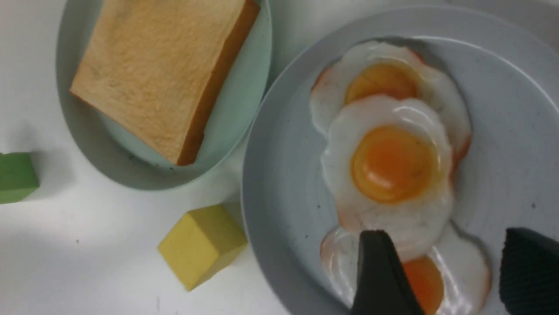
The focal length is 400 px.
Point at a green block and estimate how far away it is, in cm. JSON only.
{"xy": [15, 177], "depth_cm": 33.8}
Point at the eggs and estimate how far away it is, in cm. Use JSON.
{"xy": [393, 162], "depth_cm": 20.1}
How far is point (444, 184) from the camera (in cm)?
19.8
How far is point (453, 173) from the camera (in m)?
0.201
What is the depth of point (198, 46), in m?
0.258
